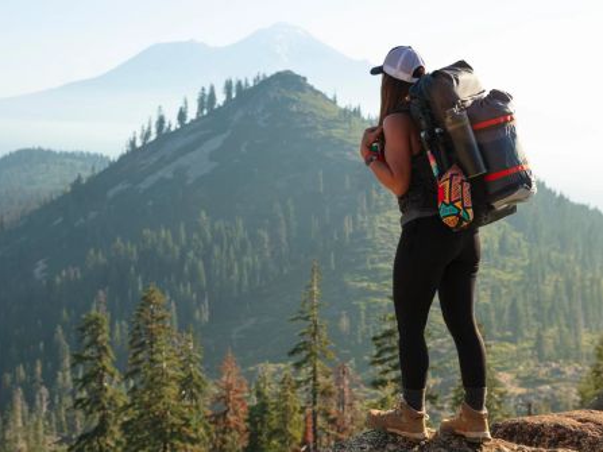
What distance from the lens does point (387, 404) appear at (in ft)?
104

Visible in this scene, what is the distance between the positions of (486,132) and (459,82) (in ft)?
1.74

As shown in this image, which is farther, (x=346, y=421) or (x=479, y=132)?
(x=346, y=421)

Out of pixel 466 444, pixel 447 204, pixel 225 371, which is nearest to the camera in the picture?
pixel 447 204

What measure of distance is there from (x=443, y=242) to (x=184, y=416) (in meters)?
28.1

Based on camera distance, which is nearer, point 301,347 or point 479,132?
point 479,132

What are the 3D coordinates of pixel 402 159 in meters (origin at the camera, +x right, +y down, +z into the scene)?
(0.96, -0.63, 6.30)

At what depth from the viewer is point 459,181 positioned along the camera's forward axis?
602cm

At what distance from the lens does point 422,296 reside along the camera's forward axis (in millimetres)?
6634

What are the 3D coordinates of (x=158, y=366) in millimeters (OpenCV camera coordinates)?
(-6954, 6823, 31723)

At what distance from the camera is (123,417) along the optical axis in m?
35.2

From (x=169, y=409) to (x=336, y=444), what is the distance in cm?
2516

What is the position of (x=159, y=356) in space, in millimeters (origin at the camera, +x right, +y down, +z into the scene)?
(-6933, 6405, 31927)

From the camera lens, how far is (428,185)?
636cm

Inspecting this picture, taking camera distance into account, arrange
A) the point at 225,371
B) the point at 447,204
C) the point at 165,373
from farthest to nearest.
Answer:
the point at 225,371, the point at 165,373, the point at 447,204

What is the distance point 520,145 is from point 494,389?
36.3 m

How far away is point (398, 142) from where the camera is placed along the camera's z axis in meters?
6.28

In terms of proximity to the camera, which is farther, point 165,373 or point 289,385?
point 289,385

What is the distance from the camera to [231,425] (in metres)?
42.9

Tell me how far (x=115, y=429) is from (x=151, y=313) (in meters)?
6.62

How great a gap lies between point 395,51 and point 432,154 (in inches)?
46.1

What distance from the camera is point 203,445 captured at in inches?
1471

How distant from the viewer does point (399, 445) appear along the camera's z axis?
7.40 m
